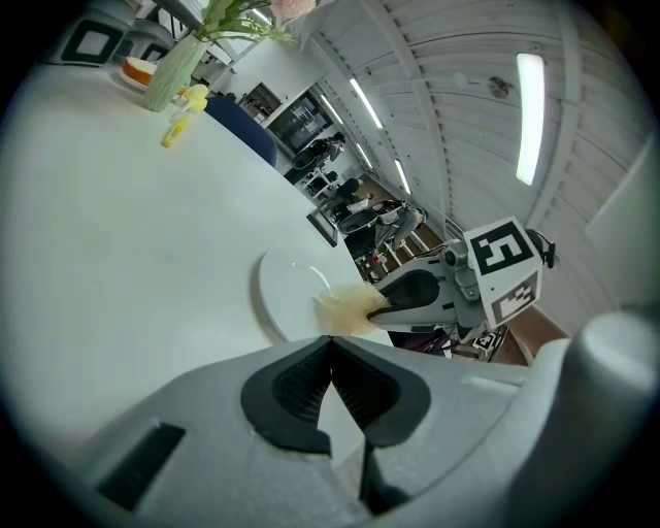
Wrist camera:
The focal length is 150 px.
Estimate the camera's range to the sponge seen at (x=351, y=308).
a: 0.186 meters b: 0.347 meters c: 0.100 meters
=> a
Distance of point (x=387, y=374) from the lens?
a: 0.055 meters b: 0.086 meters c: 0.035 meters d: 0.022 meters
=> a
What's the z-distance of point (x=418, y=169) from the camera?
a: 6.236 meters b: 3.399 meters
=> b
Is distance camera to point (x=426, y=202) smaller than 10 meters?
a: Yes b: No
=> a
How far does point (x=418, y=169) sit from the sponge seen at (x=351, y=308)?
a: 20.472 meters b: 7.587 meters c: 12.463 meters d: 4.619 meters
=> d
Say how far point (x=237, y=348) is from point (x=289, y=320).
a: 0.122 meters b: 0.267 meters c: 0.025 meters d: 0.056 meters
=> d
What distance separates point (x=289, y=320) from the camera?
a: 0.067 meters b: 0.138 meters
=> b
